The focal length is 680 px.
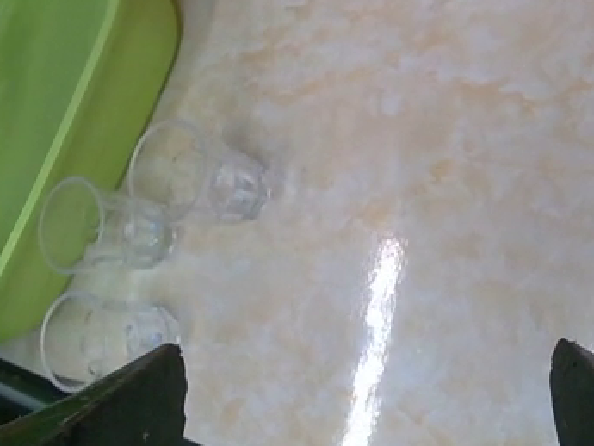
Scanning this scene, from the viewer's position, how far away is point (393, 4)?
0.423m

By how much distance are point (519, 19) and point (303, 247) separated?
188mm

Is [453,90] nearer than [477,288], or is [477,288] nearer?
[477,288]

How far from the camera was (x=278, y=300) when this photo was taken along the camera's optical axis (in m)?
0.444

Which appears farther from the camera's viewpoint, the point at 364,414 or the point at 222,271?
the point at 222,271

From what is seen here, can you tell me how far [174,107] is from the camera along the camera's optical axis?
522mm

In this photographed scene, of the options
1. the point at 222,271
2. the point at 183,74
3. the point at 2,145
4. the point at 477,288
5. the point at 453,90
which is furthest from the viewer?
the point at 2,145

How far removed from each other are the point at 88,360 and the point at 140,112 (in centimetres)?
19.1

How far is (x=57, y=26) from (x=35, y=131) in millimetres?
91

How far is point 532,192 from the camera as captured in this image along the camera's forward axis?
355 millimetres

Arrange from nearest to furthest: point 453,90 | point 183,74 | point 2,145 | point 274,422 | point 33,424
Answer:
1. point 33,424
2. point 453,90
3. point 274,422
4. point 183,74
5. point 2,145

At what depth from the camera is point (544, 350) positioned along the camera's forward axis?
1.114ft

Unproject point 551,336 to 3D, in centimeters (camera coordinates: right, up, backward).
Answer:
(13.4, -6.0, -33.8)

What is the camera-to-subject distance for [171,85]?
1.725ft

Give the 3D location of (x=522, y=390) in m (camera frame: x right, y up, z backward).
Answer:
(0.120, -0.089, -0.343)

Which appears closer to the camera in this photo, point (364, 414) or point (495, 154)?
point (495, 154)

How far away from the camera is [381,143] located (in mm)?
415

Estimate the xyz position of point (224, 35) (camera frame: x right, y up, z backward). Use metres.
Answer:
(-0.050, 0.133, -0.502)

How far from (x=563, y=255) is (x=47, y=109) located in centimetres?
45.2

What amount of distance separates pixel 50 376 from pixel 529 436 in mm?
375

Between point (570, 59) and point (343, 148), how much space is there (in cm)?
14.7

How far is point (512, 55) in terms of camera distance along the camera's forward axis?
0.373 meters

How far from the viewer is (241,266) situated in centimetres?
46.5
